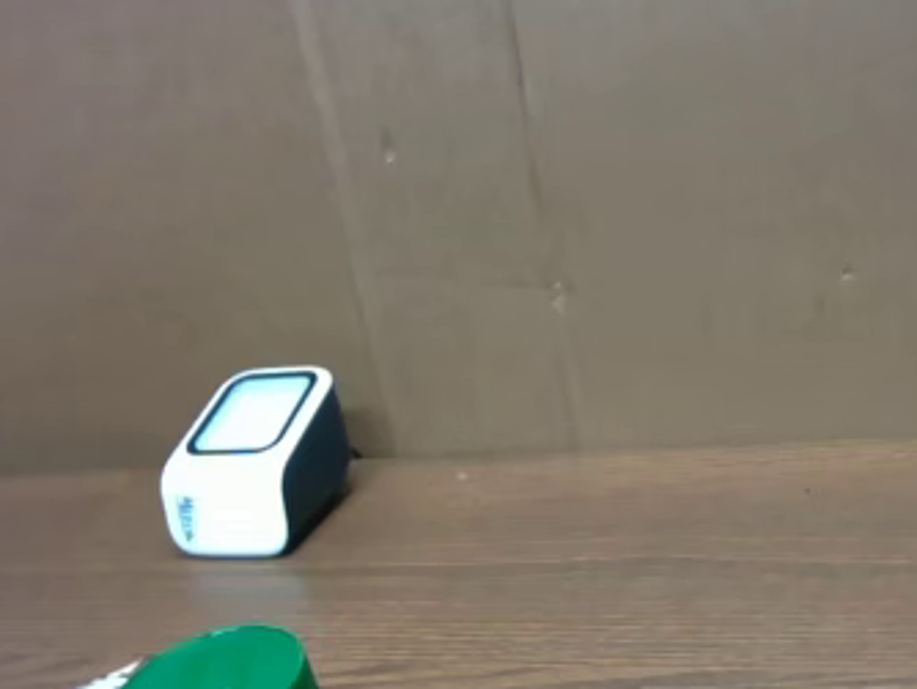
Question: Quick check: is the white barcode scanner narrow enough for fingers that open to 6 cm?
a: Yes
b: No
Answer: b

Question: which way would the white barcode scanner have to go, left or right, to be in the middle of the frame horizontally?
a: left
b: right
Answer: b

